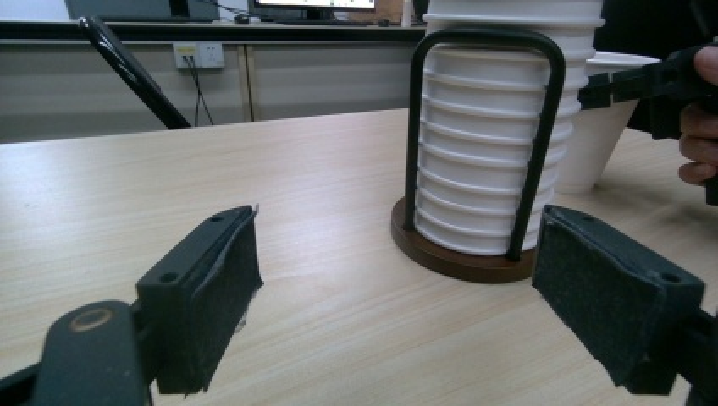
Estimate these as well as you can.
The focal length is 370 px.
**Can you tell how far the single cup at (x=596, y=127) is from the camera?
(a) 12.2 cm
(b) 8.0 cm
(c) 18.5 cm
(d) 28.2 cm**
d

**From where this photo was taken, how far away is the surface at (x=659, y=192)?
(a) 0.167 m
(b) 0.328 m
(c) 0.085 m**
b

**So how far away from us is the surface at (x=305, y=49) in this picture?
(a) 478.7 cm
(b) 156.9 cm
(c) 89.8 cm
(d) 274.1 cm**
b

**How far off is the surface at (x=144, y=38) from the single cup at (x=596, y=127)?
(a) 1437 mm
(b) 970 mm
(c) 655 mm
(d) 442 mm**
a

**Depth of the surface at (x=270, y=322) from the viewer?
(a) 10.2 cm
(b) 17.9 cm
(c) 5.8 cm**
b

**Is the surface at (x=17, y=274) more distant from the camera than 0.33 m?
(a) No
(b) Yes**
a

